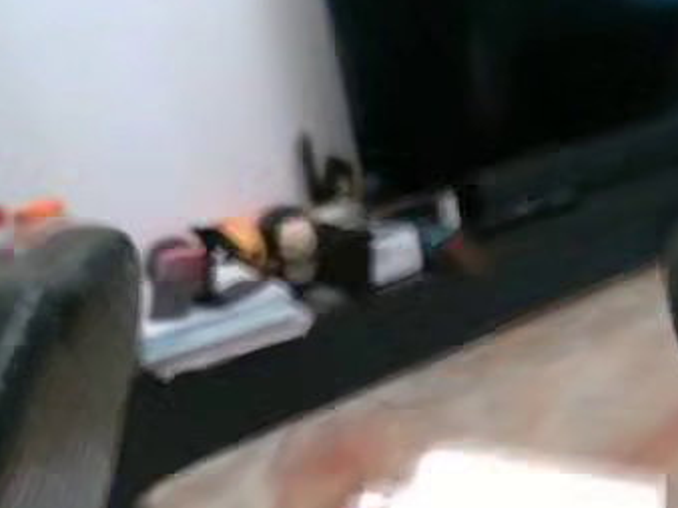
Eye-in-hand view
(1) Depth of the spot at pixel (287,314) from the viewer? A rough figure will do.
Solution: The camera is separated from the spot at pixel (287,314) by 42 inches.
(2) Depth of the spot at pixel (105,274) from the viewer? A rough figure will do.
Solution: The camera is separated from the spot at pixel (105,274) by 3 inches.
(3) Depth of the spot at pixel (554,406) from the viewer? A rough figure will do.
Solution: The camera is separated from the spot at pixel (554,406) by 17 inches.
